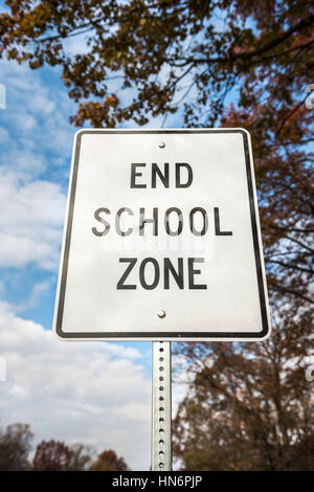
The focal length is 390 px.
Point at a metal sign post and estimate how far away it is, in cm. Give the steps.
Location: (161, 407)
Endpoints: (161, 341), (161, 470)
Span in the image = 470 - 341 = 129 px
Real span ≈ 38.0 cm
Distance from the camera = focal length * real span / span in the image = 390 * 38.0 / 129 = 114.9 cm
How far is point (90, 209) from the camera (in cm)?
145.1
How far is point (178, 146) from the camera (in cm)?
158.4
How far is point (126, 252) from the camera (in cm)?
135.4
